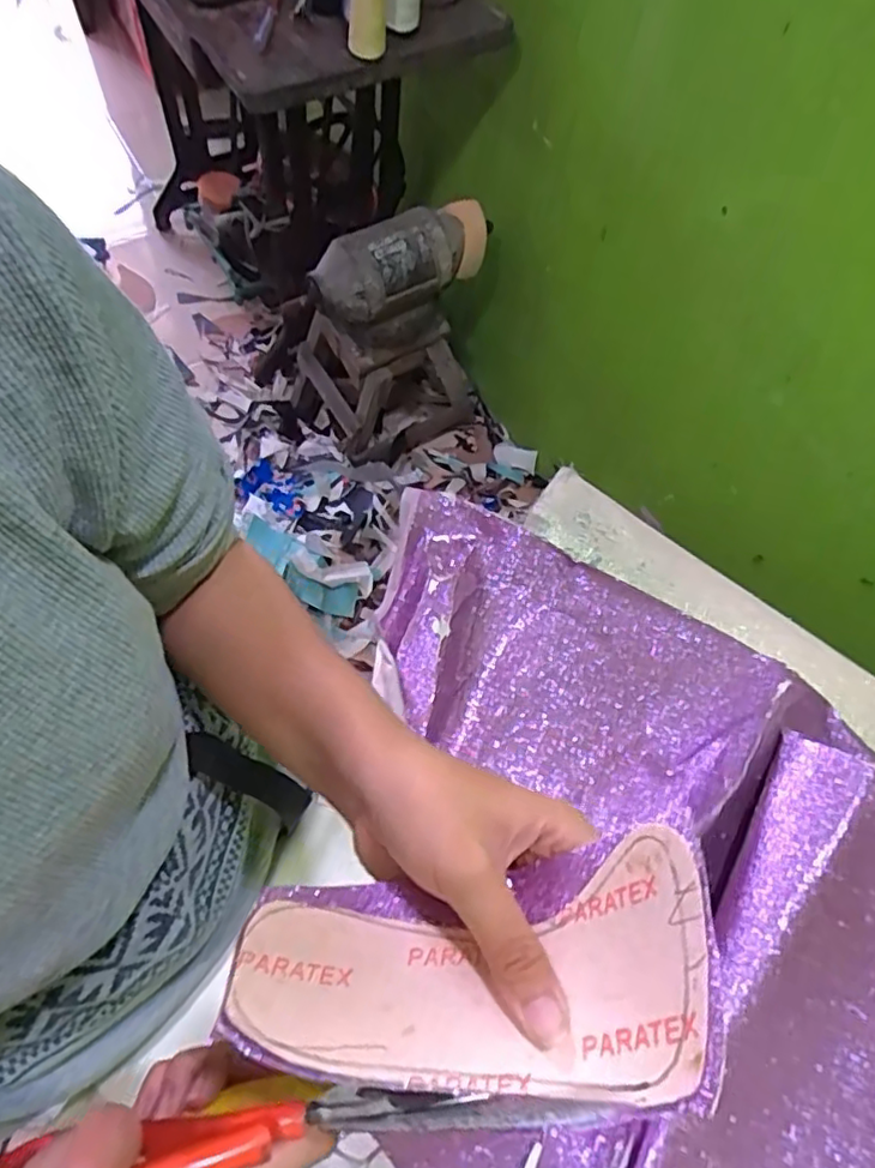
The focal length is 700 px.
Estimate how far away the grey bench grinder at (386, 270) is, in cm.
110.9
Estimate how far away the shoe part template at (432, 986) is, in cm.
22.4
